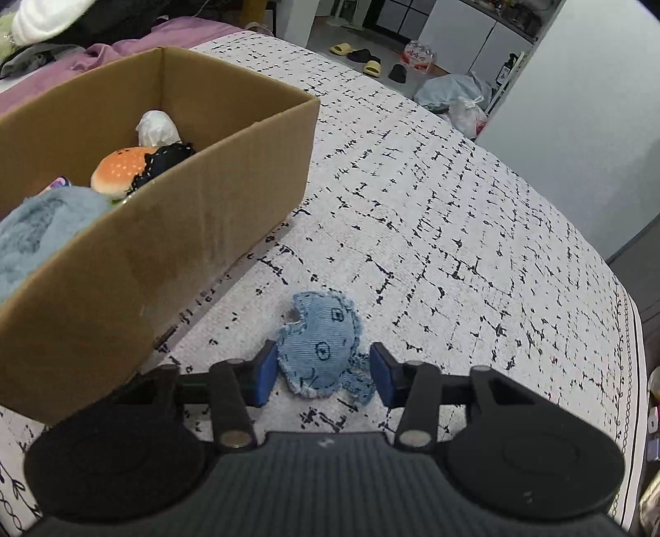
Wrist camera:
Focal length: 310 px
[INFO] pixel of the burger plush: [118, 172]
[INFO] depth reading for the blue denim plush (mm): 159
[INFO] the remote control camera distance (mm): remote control not found
[INFO] Euclidean the spot at pixel [353, 488]–the spot at pixel [201, 186] (mm): 102
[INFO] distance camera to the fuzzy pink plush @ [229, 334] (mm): not in view
[INFO] the spot at pixel [103, 92] distance from viewpoint (mm): 143
[INFO] the cardboard box @ [198, 215] or the spot at pixel [255, 215] in front: cardboard box @ [198, 215]
